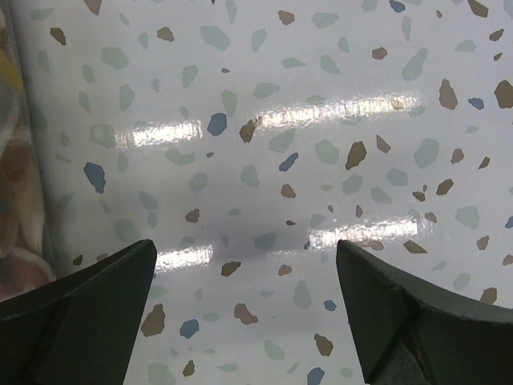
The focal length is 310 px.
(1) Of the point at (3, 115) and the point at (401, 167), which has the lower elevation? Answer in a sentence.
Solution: The point at (401, 167) is lower.
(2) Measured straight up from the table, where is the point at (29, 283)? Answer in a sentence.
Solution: It's 0.033 m up.
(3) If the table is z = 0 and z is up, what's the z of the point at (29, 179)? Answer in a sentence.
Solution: Its height is 0.024 m.
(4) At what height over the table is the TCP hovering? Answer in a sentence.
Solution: The tips are 0.067 m up.
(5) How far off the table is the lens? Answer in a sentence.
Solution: The camera is at 0.212 m.
